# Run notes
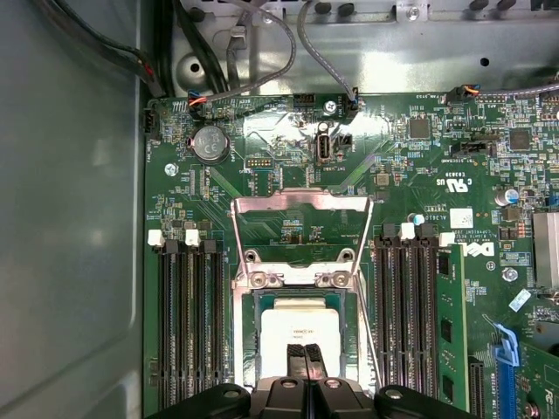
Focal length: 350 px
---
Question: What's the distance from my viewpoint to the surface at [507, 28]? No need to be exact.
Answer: That's 0.22 meters.

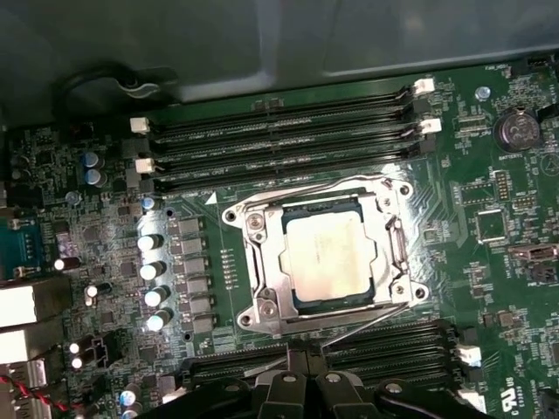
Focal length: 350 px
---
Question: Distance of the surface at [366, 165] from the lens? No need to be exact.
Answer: The surface at [366, 165] sits about 0.19 meters away.

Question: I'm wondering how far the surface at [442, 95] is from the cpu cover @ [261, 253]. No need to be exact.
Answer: Best guess: 0.13 meters.

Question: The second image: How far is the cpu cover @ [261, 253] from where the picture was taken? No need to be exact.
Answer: Roughly 0.18 meters.

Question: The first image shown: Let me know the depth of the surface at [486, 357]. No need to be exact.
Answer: That's 0.19 meters.

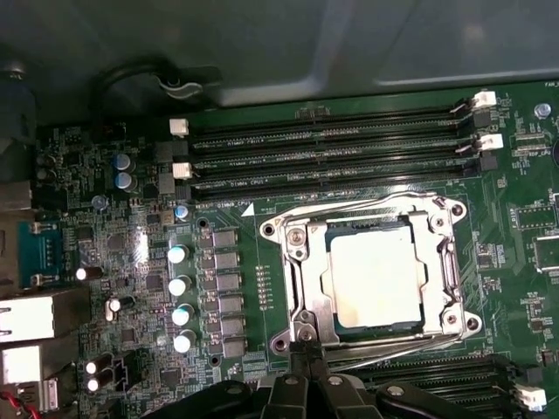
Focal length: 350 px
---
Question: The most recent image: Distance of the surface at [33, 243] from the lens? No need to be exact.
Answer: Its depth is about 0.16 meters.

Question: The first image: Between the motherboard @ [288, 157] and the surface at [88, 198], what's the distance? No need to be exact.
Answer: About 0.11 meters, straight-line.

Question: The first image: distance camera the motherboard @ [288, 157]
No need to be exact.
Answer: Its depth is about 0.20 meters.

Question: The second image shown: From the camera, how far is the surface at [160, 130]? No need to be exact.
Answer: I'd estimate 0.18 meters.

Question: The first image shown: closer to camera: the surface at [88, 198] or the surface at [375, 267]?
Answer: Closer: the surface at [88, 198]

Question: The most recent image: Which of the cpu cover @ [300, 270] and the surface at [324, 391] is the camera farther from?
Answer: I'd go with the cpu cover @ [300, 270].

